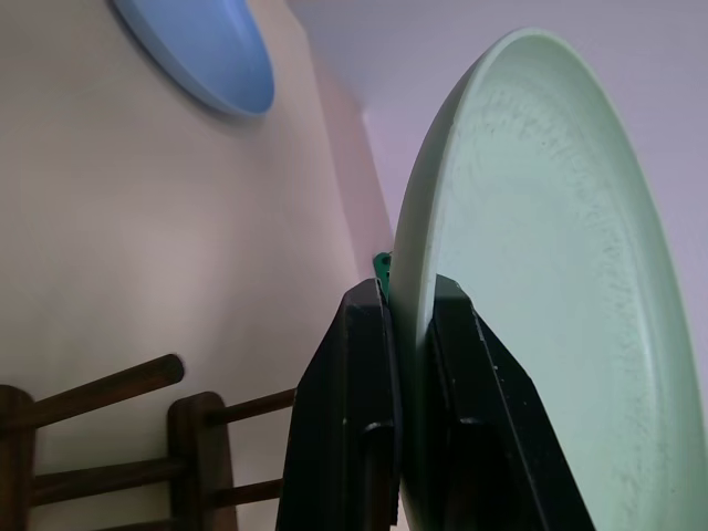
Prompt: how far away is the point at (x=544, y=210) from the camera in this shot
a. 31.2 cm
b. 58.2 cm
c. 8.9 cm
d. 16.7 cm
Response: d.

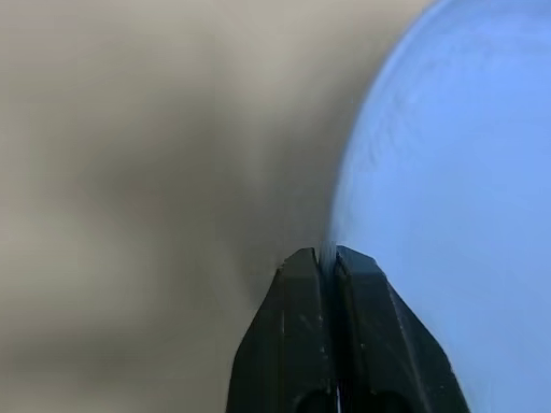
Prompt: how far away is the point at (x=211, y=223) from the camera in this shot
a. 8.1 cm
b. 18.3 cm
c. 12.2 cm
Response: c.

